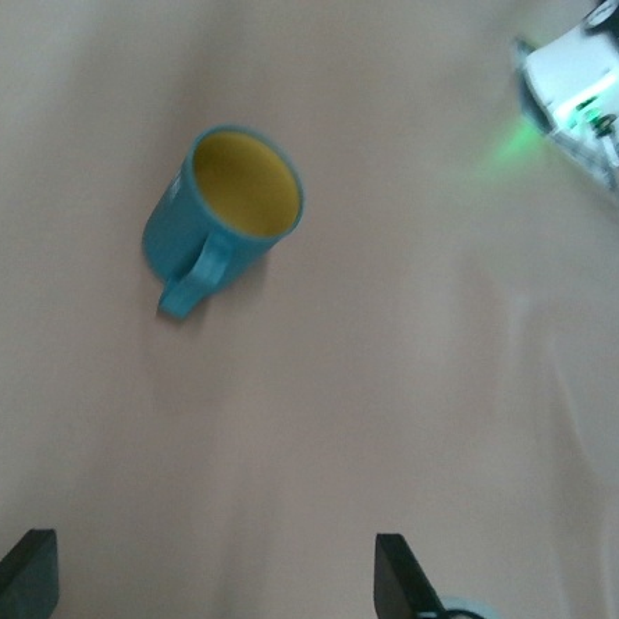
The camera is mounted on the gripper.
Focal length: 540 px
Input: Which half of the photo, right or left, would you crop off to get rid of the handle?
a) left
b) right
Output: a) left
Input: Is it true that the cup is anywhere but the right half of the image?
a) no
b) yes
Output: b) yes
